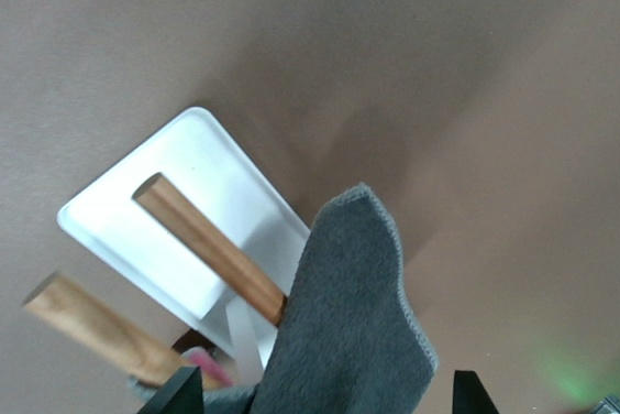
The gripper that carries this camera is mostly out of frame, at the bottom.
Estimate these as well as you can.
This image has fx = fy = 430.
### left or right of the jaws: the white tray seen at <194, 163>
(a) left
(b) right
(a) left

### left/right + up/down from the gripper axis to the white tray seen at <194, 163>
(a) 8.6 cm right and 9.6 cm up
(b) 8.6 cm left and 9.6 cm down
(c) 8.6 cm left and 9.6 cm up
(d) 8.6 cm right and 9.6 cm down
(c) 8.6 cm left and 9.6 cm up

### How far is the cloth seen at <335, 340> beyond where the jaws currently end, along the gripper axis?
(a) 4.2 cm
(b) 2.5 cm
(b) 2.5 cm

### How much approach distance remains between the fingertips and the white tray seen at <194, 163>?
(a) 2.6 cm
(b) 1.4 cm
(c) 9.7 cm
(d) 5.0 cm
(c) 9.7 cm

